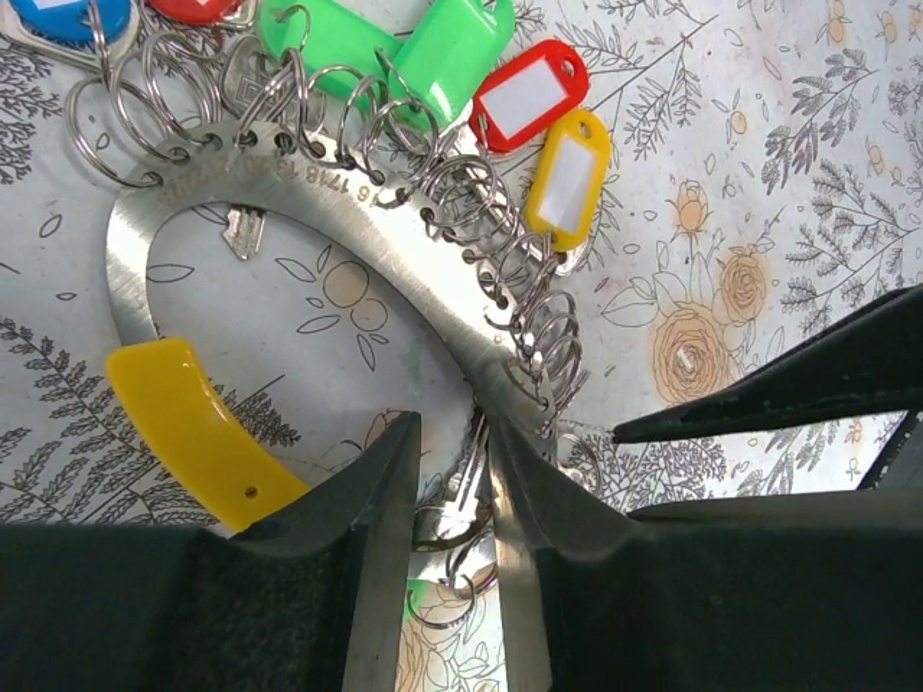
Q1. Looking from the camera, where would a wedge on the yellow key at pixel (178,411) stop it from drifting sideways into the red tag at pixel (521,100), left or right?
A1. Right

Q2. Which piece, left or right, would the green key at pixel (341,39) land in if the picture were sliced top to bottom at a point between the red tag at pixel (521,100) and the green key at pixel (341,39)?
A2. Left

Q3. Drag the yellow key at pixel (178,411) horizontally toward the nearest side edge of the frame. Which of its sides is at the front, right or left?
A3. Left

Q4. If the photo were rotated 90 degrees counterclockwise, would the blue key at pixel (55,28) appear above or below the green key at pixel (341,39)?
A4. Below

